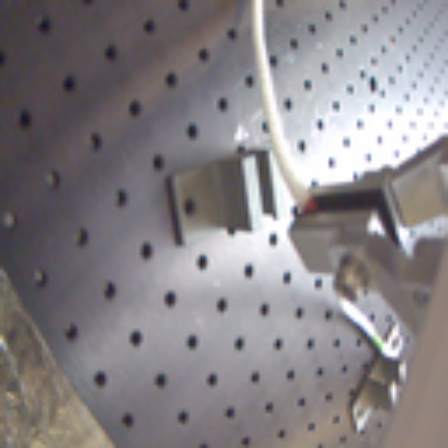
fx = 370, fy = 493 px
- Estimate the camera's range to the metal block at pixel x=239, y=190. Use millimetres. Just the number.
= 193
